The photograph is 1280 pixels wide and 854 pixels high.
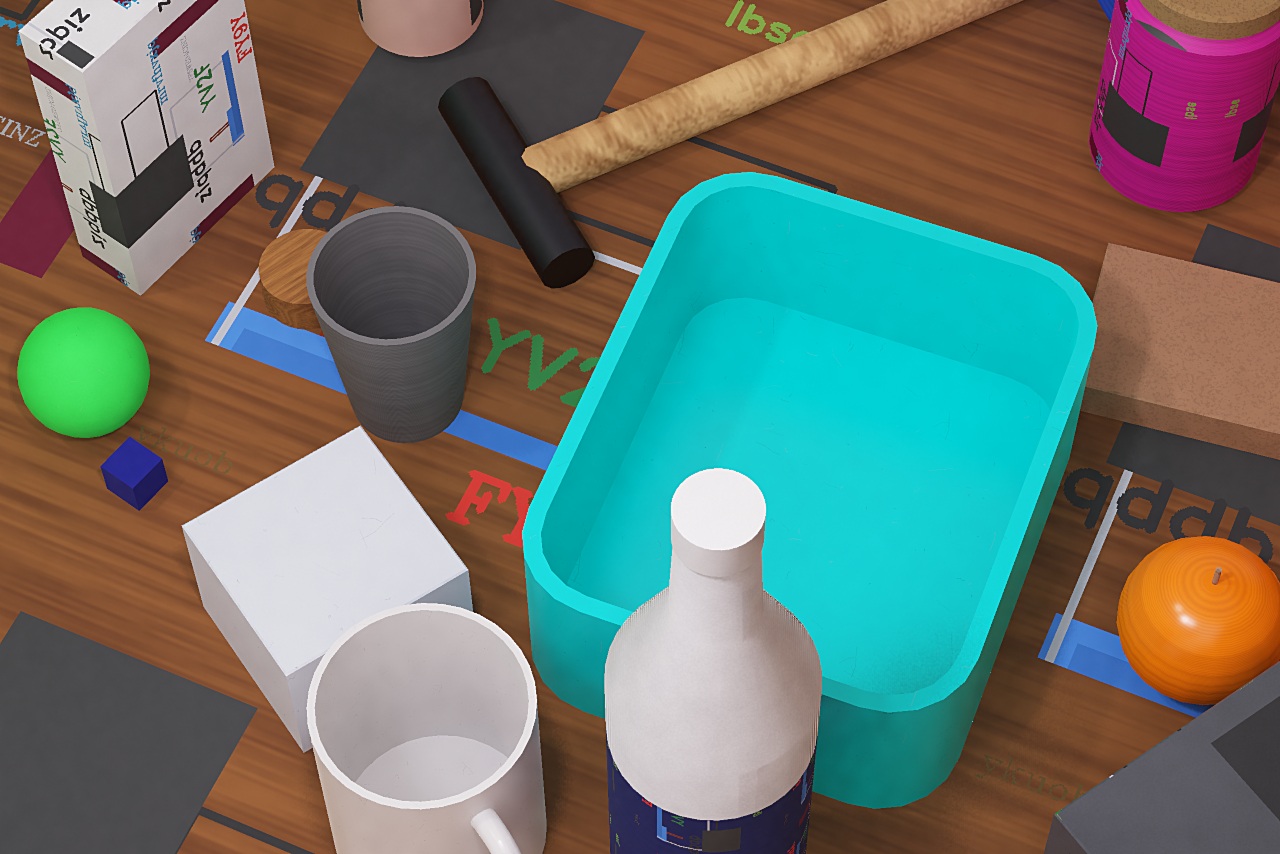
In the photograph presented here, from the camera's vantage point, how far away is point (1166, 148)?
132.8cm

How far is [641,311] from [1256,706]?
0.297m

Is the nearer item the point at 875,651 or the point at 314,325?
the point at 875,651

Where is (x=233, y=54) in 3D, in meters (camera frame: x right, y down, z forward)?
(-0.178, -0.163, 1.304)

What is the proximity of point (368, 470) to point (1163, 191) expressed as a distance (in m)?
0.395

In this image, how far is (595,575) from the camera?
1.268 metres

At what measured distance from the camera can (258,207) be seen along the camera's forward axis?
137.7 centimetres

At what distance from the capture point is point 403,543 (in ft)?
3.937

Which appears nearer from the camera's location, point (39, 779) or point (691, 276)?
point (39, 779)

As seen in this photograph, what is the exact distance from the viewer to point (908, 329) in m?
1.319

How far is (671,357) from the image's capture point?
1.327 metres

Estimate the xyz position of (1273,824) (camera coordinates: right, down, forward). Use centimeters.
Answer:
(24.1, 15.1, 113.3)

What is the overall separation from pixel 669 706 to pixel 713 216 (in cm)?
33.7

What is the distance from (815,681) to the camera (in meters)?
1.029

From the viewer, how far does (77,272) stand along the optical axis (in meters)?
1.358

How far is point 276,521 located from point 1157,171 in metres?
0.433

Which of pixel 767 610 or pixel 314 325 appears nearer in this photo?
pixel 767 610
